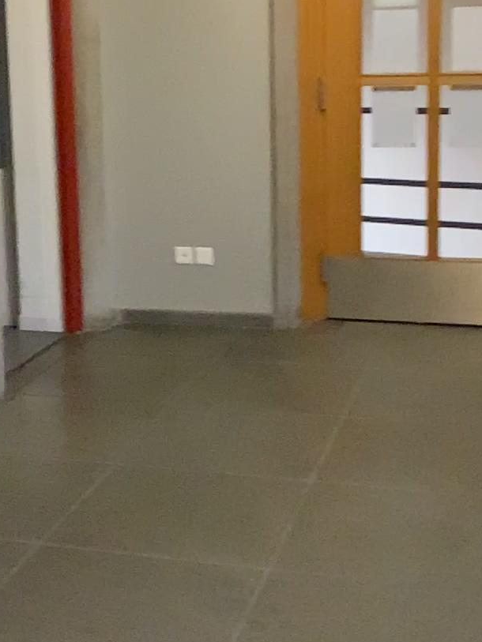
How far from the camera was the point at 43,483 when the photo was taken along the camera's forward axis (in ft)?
13.7

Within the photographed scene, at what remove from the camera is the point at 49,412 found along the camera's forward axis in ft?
16.2

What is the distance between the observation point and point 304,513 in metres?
3.94

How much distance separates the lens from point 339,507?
3.98 meters
